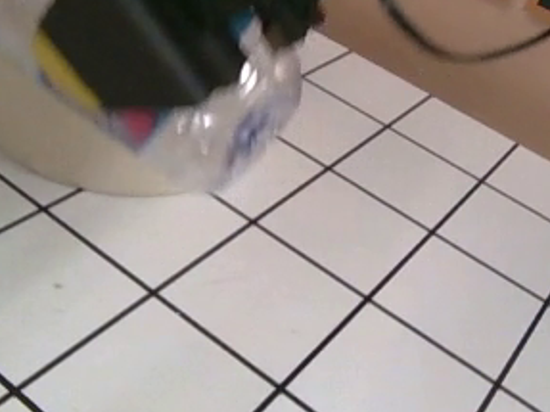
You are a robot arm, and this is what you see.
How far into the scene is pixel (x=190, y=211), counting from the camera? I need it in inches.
21.5in.
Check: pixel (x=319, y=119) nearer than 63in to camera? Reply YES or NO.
YES.
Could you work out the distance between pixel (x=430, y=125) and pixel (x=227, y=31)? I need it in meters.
0.501m.
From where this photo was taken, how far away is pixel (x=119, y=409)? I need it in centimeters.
41.8cm.
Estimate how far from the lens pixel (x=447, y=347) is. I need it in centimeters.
49.5cm.
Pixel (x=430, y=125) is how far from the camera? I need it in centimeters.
70.7cm.
